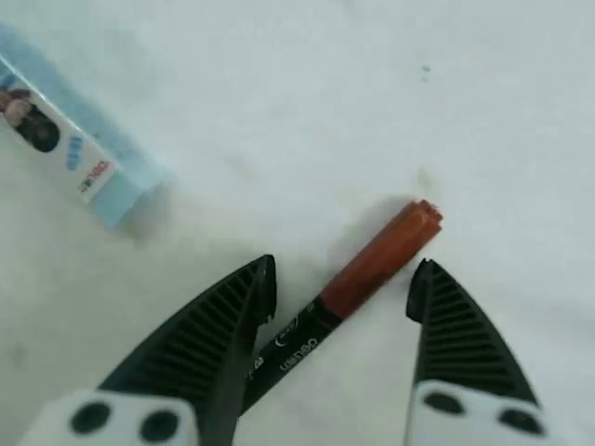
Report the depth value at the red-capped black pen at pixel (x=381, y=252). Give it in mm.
122 mm
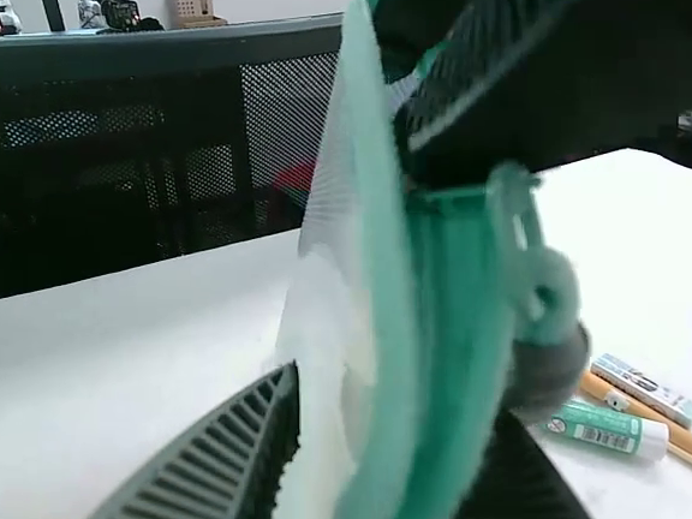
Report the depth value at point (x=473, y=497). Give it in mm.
86 mm
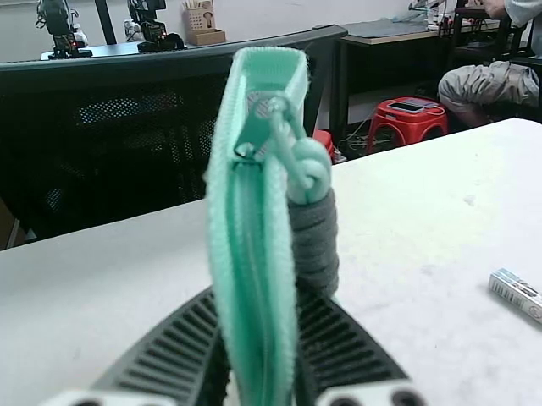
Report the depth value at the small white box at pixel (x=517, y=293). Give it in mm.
331 mm
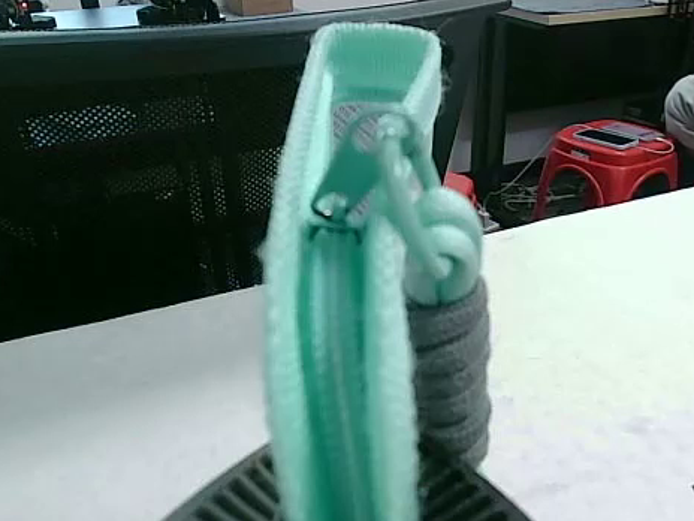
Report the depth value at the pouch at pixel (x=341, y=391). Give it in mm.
103 mm
